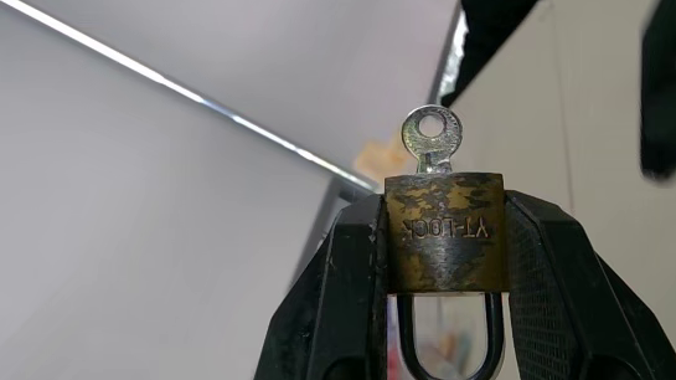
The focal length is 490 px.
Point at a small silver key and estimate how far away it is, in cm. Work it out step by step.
Position in the image: (429, 139)
Edges: (402, 139), (462, 139)
Size in pixels = 462 − 402 = 60 px
Physical size ≈ 1.3 cm
Distance = focal length × physical size / size in pixels = 490 × 1.3 / 60 = 10.6 cm
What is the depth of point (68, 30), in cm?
90.7
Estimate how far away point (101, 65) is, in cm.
90.3
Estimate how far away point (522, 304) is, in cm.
8.5
